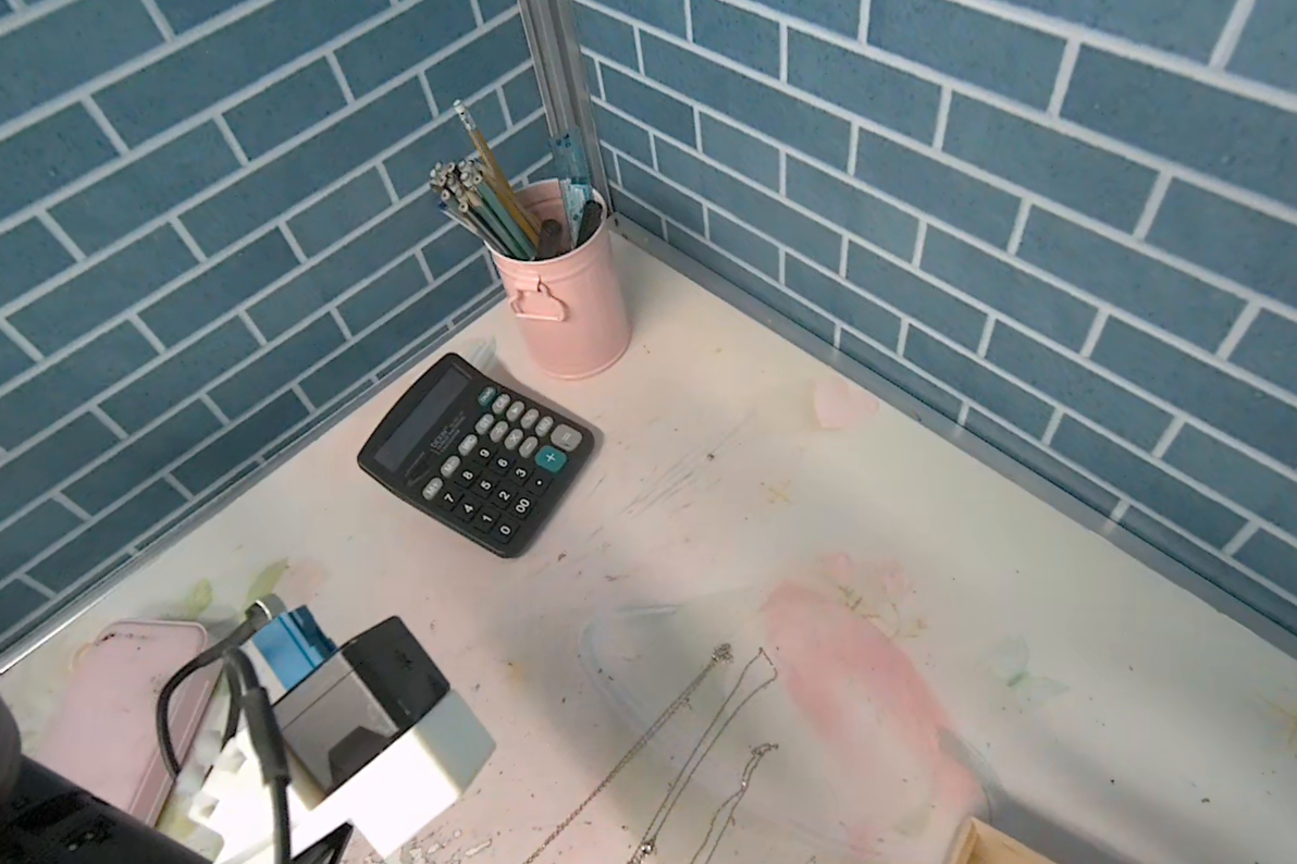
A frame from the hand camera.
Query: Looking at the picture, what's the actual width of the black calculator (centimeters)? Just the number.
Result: 15.2
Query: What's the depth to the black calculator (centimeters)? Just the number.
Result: 56.8
